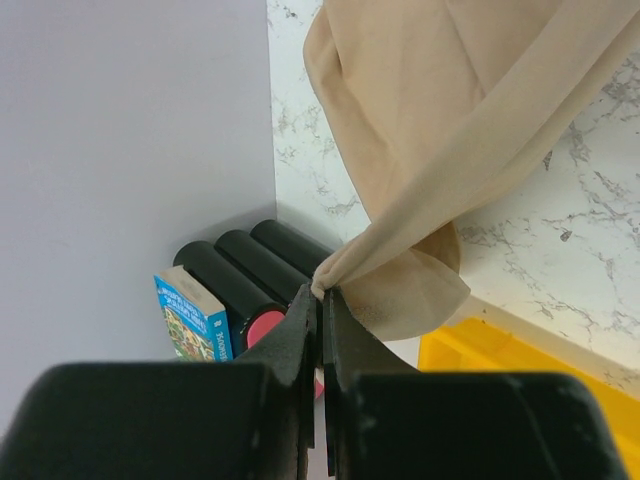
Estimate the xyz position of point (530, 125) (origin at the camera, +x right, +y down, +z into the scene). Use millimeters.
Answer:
(89, -51, 169)

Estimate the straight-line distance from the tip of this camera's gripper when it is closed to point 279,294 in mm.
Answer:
319

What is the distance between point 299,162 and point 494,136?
0.412 meters

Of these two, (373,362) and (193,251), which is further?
(193,251)

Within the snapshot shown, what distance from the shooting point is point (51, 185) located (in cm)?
41.7

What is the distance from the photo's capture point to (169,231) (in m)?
0.530

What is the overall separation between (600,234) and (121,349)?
569 millimetres

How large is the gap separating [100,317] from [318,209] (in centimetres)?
32.1

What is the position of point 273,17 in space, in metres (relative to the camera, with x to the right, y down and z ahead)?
(-0.069, -0.294, 0.510)

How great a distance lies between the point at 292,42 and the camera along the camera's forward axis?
0.496 m

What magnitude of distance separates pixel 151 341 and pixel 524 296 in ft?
1.616

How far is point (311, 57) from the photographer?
42.5cm

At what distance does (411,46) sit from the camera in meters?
0.359

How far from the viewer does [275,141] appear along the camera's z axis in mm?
590

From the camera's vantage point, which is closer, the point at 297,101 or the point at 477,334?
the point at 477,334

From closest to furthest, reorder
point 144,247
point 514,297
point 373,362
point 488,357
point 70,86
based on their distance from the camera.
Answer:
point 373,362 → point 488,357 → point 514,297 → point 70,86 → point 144,247

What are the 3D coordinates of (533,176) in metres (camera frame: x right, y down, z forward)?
(0.168, -0.053, 0.314)

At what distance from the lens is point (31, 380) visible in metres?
0.472

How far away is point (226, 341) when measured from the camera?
0.428m

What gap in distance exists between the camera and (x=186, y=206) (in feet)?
1.756

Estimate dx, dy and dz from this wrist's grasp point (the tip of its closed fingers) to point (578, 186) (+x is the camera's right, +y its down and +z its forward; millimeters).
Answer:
(191, -60, 141)

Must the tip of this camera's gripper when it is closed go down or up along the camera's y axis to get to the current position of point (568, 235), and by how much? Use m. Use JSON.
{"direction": "up", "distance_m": 0.024}

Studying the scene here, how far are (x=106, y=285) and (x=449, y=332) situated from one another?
417mm

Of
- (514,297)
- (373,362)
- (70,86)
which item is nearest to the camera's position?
(373,362)

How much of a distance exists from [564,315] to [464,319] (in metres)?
0.102

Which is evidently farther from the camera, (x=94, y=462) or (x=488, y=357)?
(x=488, y=357)

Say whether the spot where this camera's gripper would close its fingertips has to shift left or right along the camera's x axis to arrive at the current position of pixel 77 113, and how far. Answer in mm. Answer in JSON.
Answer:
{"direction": "left", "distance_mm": 262}
